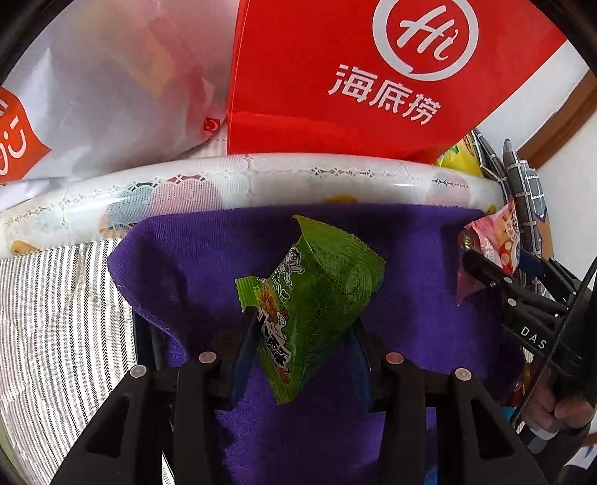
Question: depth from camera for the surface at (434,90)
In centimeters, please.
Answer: About 13.3cm.

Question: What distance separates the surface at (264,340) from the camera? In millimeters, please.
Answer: It's roughly 103mm from the lens.

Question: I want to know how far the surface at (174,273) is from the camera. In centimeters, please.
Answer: Close to 12.4cm.

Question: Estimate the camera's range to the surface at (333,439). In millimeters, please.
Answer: I'd estimate 115mm.

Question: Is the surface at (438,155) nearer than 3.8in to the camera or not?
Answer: nope

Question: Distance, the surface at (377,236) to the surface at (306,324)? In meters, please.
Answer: Around 0.115m, point to point.

